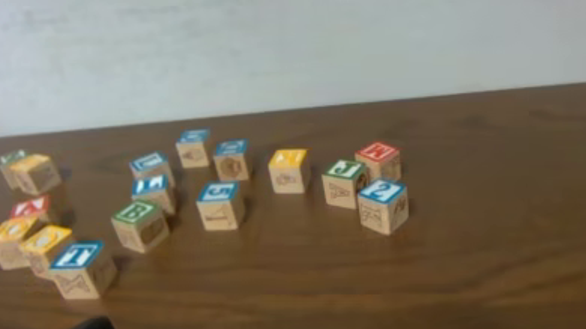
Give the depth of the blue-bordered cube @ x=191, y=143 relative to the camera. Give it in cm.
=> About 50.4 centimeters.
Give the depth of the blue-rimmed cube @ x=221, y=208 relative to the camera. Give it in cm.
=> About 40.4 centimeters.
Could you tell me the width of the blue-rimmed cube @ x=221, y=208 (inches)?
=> About 1.5 inches.
